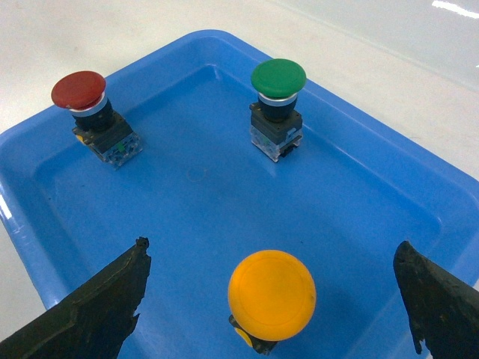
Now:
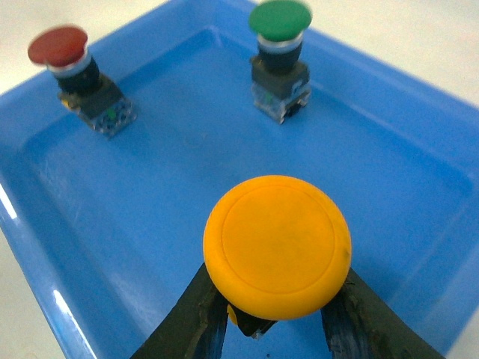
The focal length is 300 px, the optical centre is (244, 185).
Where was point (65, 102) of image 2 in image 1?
[80, 137]
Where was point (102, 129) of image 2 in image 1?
[111, 161]
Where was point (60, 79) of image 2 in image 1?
[77, 118]
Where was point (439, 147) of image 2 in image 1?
[414, 192]
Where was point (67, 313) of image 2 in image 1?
hidden
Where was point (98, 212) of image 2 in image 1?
[106, 239]
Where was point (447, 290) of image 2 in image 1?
hidden
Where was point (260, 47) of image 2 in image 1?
[259, 98]
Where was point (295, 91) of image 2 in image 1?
[289, 136]
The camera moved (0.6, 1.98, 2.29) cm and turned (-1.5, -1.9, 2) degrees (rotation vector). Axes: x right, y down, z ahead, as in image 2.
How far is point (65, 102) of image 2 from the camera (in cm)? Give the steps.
In image 1: (80, 137)
Lens distortion: small
Without the rotation = (80, 137) rotated by (1.5, 1.9, -2) degrees = (90, 135)
Disparity in y = 135 - 102 = 33 px
Pixels from centre = 135 - 185 = -50 px
Depth = (focal length · move down - pixels from centre · move ahead) / disparity = (300 · 1.98 - (-50) · 2.29) / 33 = (594 - (-114.5)) / 33 = 708.5 / 33 = 21.5 cm
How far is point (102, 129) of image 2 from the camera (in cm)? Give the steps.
In image 1: (111, 161)
Lens distortion: small
Without the rotation = (111, 161) rotated by (1.5, 1.9, -2) degrees = (122, 158)
Disparity in y = 158 - 129 = 29 px
Pixels from centre = 158 - 185 = -27 px
Depth = (focal length · move down - pixels from centre · move ahead) / disparity = (300 · 1.98 - (-27) · 2.29) / 29 = (594 - (-61.83)) / 29 = 655.83 / 29 = 22.6 cm
